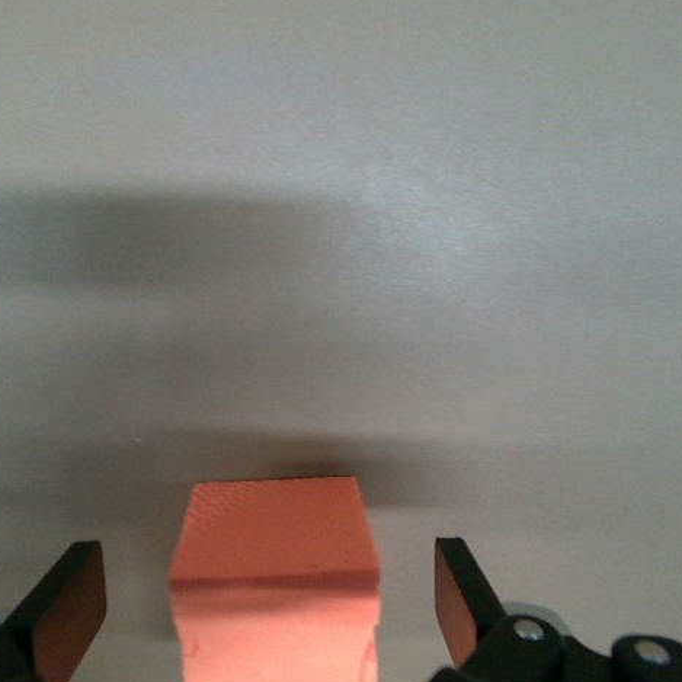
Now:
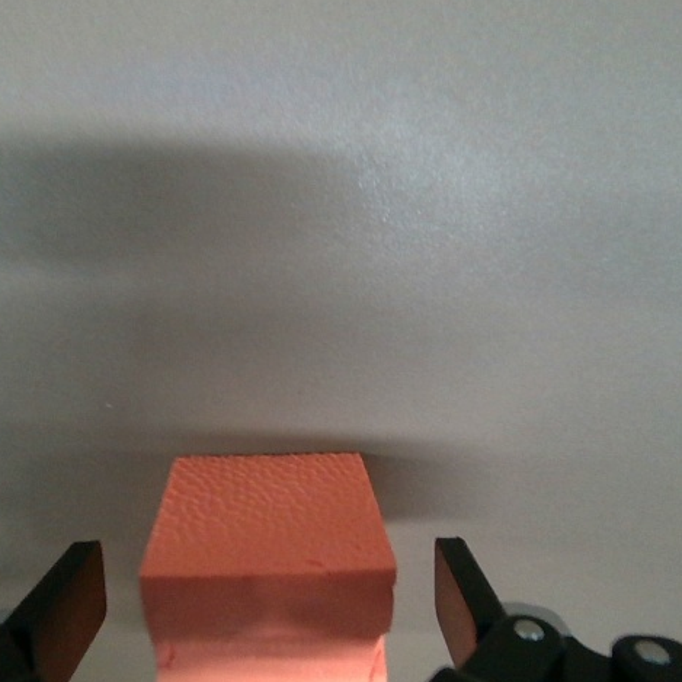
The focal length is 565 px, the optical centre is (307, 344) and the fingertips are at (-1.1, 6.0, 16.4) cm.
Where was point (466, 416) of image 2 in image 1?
[462, 422]
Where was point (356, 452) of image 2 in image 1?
[353, 472]
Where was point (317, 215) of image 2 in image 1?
[317, 251]
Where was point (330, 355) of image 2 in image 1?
[332, 370]
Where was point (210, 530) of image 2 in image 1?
[225, 541]
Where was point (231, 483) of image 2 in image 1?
[243, 503]
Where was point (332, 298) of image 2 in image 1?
[332, 322]
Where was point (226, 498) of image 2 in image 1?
[239, 515]
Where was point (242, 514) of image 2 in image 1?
[252, 528]
